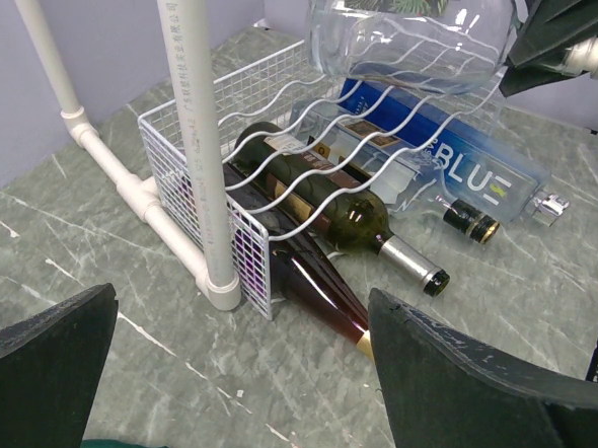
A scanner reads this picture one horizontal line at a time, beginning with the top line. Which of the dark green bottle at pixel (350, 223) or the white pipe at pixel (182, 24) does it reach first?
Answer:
The white pipe.
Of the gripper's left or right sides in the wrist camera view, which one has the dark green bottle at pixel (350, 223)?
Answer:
Right.
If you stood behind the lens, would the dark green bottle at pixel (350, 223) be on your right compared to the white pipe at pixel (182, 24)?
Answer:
Yes.
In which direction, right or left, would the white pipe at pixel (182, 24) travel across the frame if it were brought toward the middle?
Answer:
Right.
